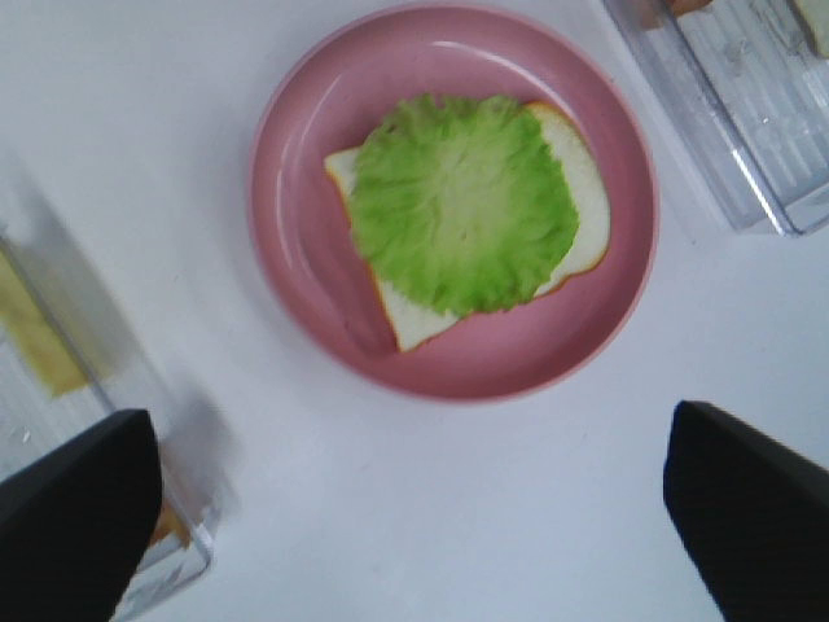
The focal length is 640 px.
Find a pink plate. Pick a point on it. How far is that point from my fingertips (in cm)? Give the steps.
Where the fingertips would meet: at (411, 450), depth ≈ 12.1 cm
Pink plate: at (409, 51), depth ≈ 33.3 cm
Ahead = object depth - fingertip depth = 33.3 - 12.1 = 21.2 cm
Right of the fingertips ≈ -0.1 cm
Down from the fingertips ≈ -15.2 cm
Straight-line distance = sqrt(ahead^2 + right^2 + down^2) = sqrt(21.2^2 + (-0.1)^2 + (-15.2)^2) = 26.1 cm
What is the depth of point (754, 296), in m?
0.37
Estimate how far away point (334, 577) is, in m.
0.34
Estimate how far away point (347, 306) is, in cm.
33.5
